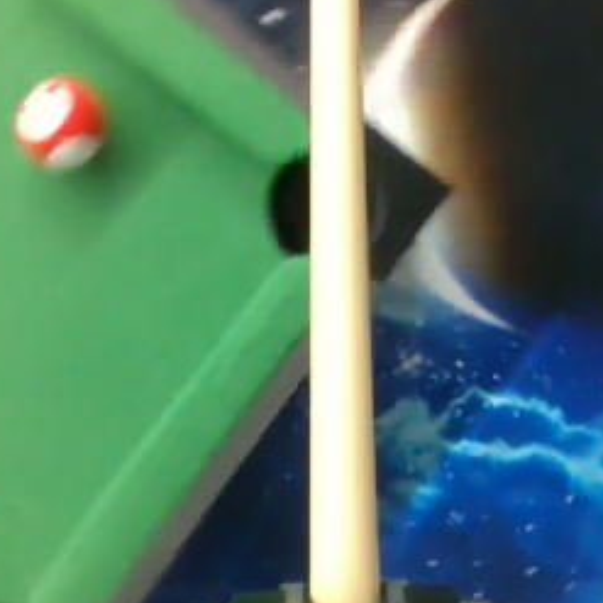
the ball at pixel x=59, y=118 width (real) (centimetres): 2.6
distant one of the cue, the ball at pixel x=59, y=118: ball
